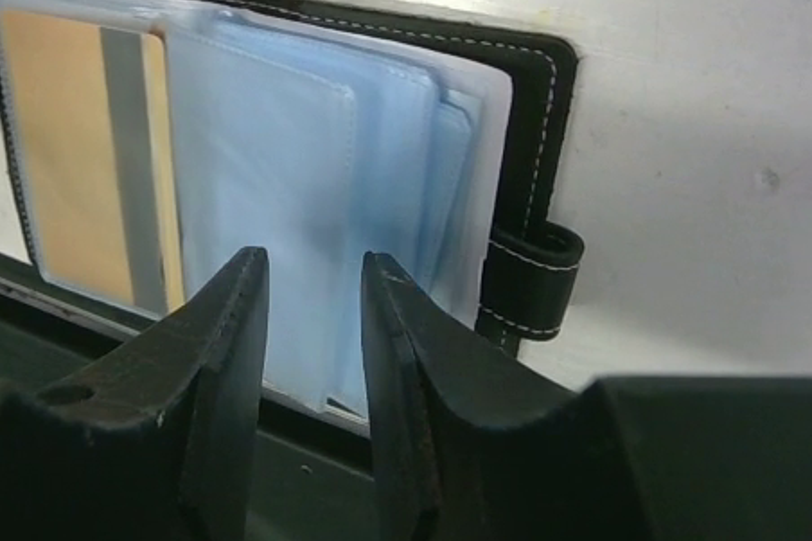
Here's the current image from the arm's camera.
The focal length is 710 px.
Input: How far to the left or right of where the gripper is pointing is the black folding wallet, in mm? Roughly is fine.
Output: right: 45 millimeters
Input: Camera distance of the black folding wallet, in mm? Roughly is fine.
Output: 144 millimeters
